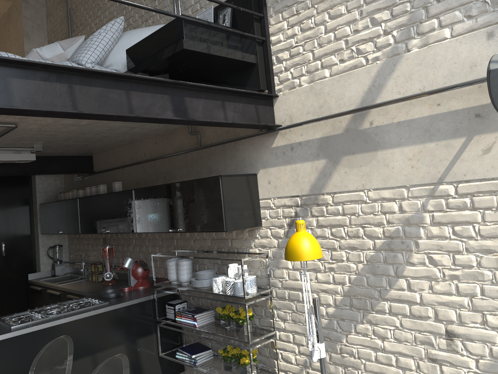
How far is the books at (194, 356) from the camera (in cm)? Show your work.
Opposite edges: (175, 355), (213, 355)
Actual span ≈ 33.4 cm
Span in pixels = 213 - 175 = 38 px
Focal length ≈ 430 px
Distance from the camera = focal length · actual span / span in pixels = 430 · 33.4 / 38 = 377.9 cm
